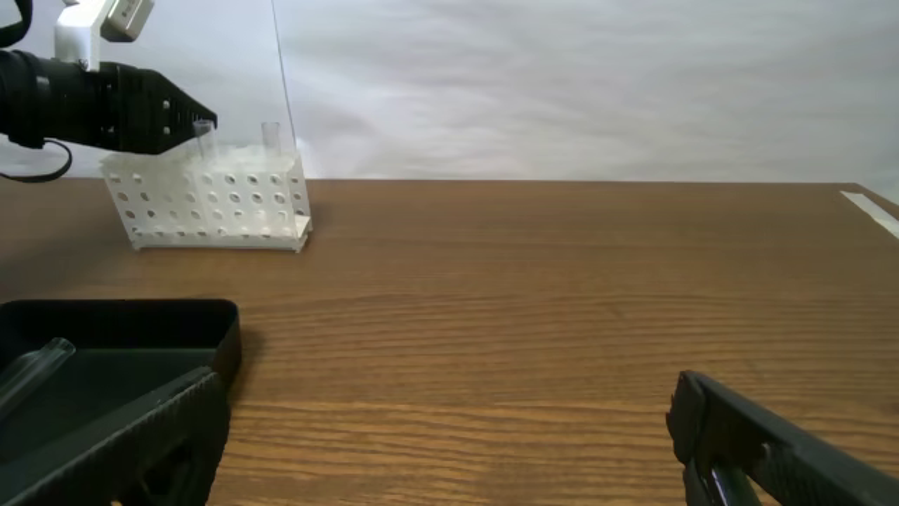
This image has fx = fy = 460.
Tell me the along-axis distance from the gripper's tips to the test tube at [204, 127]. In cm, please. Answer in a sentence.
In the pointing direction, the distance still to close between the jaws and the test tube at [204, 127] is 35.9 centimetres.
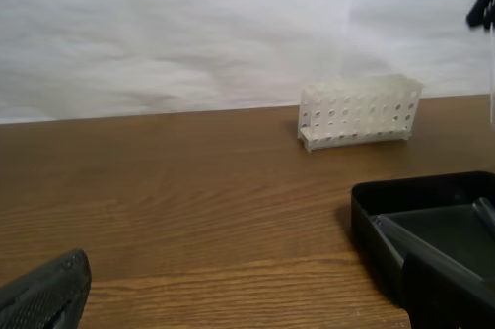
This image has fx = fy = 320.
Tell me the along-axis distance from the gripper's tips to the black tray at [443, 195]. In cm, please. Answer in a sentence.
In the pointing direction, the distance still to close between the jaws and the black tray at [443, 195] is 25.0 centimetres.
